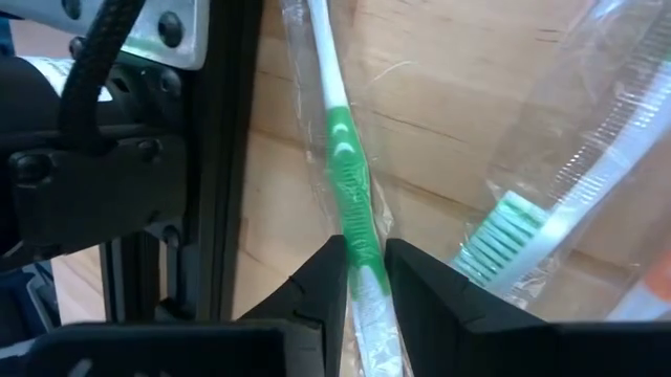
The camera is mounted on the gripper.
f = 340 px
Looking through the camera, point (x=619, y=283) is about 7.8 cm away.
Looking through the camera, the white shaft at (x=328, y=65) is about 9.5 cm away.
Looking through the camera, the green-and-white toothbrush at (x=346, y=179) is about 9.9 cm away.
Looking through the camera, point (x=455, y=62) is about 8.3 cm away.
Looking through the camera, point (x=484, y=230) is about 8.5 cm away.
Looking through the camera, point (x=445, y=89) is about 8.6 cm away.
